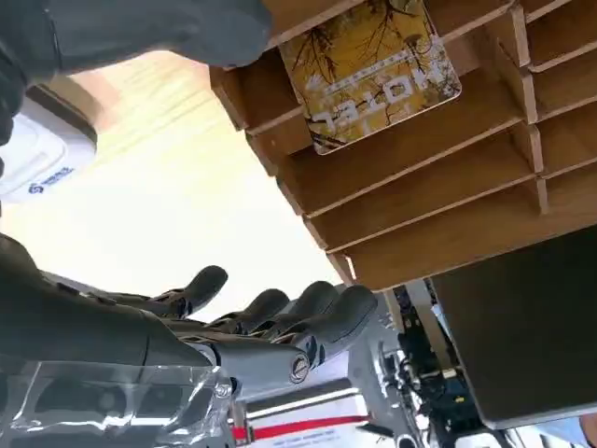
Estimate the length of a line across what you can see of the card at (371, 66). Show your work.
Physical size ≈ 5.5 cm
Edges: (298, 99), (437, 37)
Size in pixels = √((437 - 298)² + (99 - 37)²) = 152 px
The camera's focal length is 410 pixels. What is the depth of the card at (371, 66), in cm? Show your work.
Depth = focal length × physical size / size in pixels = 410 × 5.5 / 152 = 14.8 cm
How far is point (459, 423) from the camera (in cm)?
179.3
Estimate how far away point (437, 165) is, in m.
0.202
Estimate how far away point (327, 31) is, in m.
0.161
